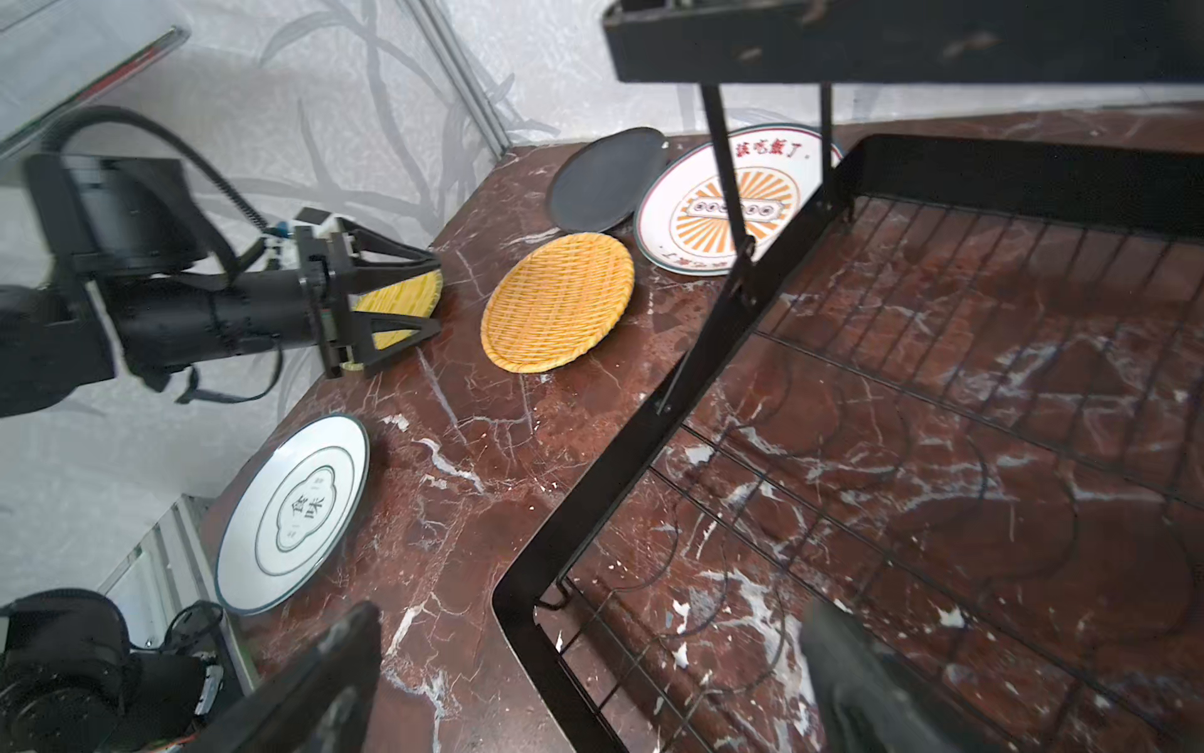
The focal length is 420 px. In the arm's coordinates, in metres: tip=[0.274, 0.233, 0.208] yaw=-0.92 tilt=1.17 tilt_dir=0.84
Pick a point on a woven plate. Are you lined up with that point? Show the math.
Woven plate: pixel (558, 302)
Spot straight below the gripper: (727, 688)
Gap right in the picture ≈ -0.110 m
Gap up in the picture ≈ 0.335 m
Picture right, in the arm's axes = (cos(yaw), sin(yaw)) = (cos(-0.92), sin(-0.92)) = (0.606, -0.796)
Picture up, in the arm's axes = (-sin(yaw), cos(yaw)) = (0.796, 0.606)
Move = gap right × picture right + gap up × picture up = -0.110 × (0.606, -0.796) + 0.335 × (0.796, 0.606) = (0.200, 0.291) m
Goal = tip + move = (0.274, 0.233) + (0.200, 0.291) = (0.474, 0.524) m
Length of the move = √(0.200² + 0.291²) = 0.353 m
Lined up (within 0.02 m)? 0.353 ≥ 0.02, so no
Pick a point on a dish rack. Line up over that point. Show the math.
Dish rack: pixel (913, 445)
Spot straight below the gripper: (727, 688)
Gap right in the picture ≈ 0.138 m
Gap up in the picture ≈ 0.111 m
Picture right, in the arm's axes = (cos(yaw), sin(yaw)) = (cos(-0.92), sin(-0.92)) = (0.606, -0.796)
Picture up, in the arm's axes = (-sin(yaw), cos(yaw)) = (0.796, 0.606)
Move = gap right × picture right + gap up × picture up = 0.138 × (0.606, -0.796) + 0.111 × (0.796, 0.606) = (0.172, -0.043) m
Goal = tip + move = (0.274, 0.233) + (0.172, -0.043) = (0.446, 0.190) m
Length of the move = √(0.172² + (-0.043)²) = 0.177 m
Lined up to begin with (within 0.02 m)? 0.177 ≥ 0.02, so no
